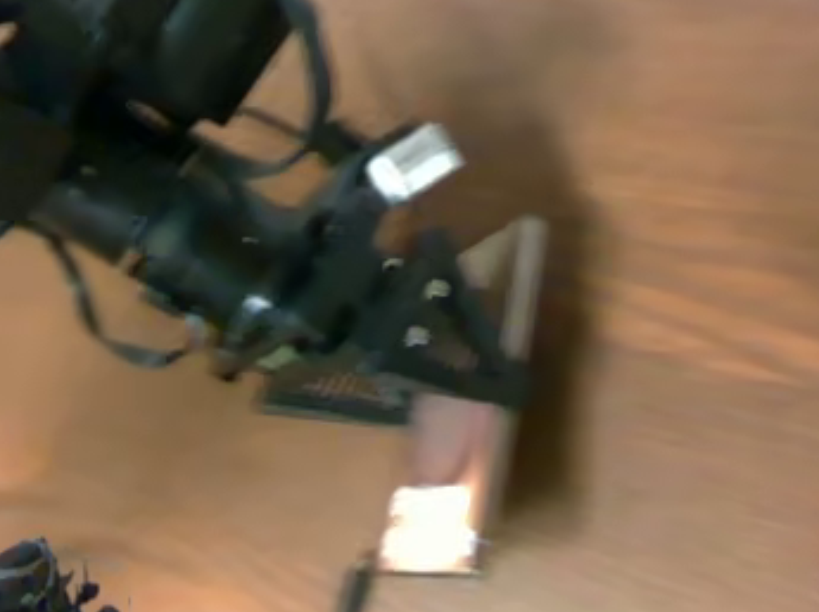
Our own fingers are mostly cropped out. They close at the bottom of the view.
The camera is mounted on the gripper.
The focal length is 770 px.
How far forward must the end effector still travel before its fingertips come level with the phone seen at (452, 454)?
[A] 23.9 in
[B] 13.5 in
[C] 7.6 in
C

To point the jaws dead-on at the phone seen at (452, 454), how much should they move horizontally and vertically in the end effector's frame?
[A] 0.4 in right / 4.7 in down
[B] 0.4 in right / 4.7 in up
A

